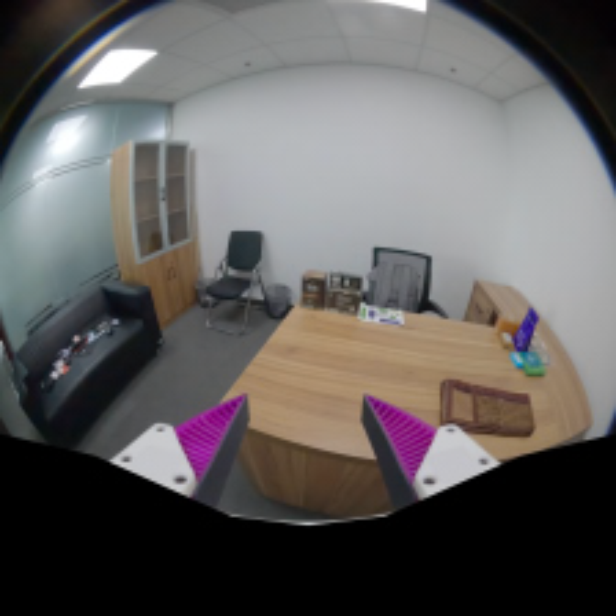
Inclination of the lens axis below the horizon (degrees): 28
